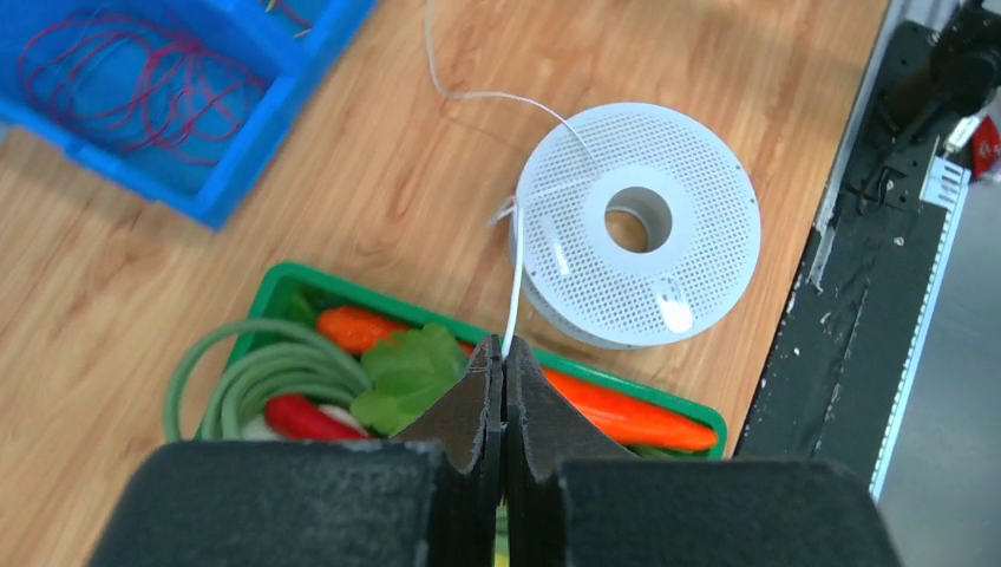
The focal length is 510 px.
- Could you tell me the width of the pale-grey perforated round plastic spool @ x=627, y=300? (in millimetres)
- 191 mm
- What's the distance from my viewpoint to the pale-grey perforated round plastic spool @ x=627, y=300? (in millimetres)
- 393 mm
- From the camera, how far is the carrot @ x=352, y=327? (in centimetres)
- 39.0 cm
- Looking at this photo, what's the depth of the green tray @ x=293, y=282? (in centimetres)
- 39.6 cm
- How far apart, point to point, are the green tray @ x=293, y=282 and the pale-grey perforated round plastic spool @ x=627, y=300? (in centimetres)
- 25.9 cm
